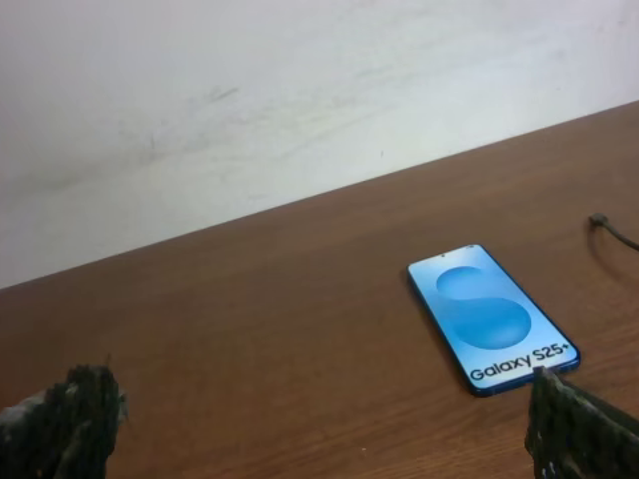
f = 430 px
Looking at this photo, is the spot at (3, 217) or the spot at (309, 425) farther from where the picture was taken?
spot at (3, 217)
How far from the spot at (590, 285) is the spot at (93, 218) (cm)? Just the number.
61.0
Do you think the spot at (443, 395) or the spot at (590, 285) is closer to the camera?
spot at (443, 395)
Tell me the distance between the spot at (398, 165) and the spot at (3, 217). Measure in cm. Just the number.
55.9
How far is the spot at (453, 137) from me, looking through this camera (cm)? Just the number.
61.8
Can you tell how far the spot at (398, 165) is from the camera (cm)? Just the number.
62.9
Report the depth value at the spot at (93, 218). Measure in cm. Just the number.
62.0
